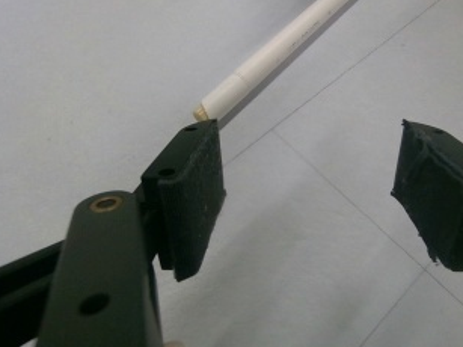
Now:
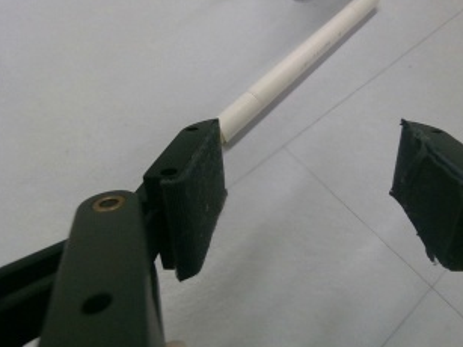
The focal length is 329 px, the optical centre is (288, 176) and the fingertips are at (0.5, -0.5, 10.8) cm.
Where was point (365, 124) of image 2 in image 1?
[357, 105]
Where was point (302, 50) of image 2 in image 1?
[290, 30]
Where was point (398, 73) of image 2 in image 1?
[391, 52]
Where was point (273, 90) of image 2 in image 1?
[261, 72]
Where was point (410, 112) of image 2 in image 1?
[404, 93]
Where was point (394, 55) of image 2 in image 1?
[386, 33]
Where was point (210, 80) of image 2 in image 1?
[196, 63]
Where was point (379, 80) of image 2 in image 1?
[371, 60]
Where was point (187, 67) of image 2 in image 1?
[172, 50]
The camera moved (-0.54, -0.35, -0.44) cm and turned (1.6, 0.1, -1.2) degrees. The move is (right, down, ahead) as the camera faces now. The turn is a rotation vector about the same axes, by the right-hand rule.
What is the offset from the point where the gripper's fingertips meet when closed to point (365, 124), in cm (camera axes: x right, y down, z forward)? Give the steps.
In image 1: (357, 105)
Lens distortion: small
Corrected for the turn = (357, 105) rotated by (-1.6, -0.1, 1.2) degrees = (357, 116)
Parallax in x = 357 − 365 = -8 px, too small to triangulate
Estimated depth ≈ 17.4 cm
Right of the camera = (x − centre x) × depth ÷ focal length = (365 − 288) × 17.4 ÷ 329 = 4.1 cm
Down from the camera = (y − centre y) × depth ÷ focal length = (124 − 176) × 17.4 ÷ 329 = -2.8 cm
From the fingertips = (right, down, depth) − fingertips = (4.1, -2.8, 17.4) − (0.5, -0.5, 10.8) = (3.6, -2.3, 6.6) cm
Would the fingertips close on that exact spot? no
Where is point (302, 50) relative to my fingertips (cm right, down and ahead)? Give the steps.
In image 1: (290, 30)
Lens distortion: small
Corrected for the turn = (290, 30) rotated by (-1.6, -0.1, 1.2) degrees = (292, 41)
Parallax in x = 292 − 302 = -10 px
Pixels from centre = 292 − 288 = 4 px
Depth = (focal length × move right − pixels from centre × move ahead) ÷ parallax = (329 × (-0.54) − 4 × (-0.44)) ÷ (-10) = (-177.66 − (-1.76)) ÷ (-10) = -175.9 ÷ (-10) = 17.6 cm
Right of the camera = (x − centre x) × depth ÷ focal length = (302 − 288) × 17.6 ÷ 329 = 0.7 cm
Down from the camera = (y − centre y) × depth ÷ focal length = (50 − 176) × 17.6 ÷ 329 = -6.7 cm
From the fingertips = (right, down, depth) − fingertips = (0.7, -6.7, 17.6) − (0.5, -0.5, 10.8) = (0.2, -6.2, 6.8) cm
Would the fingertips close on that exact spot? no
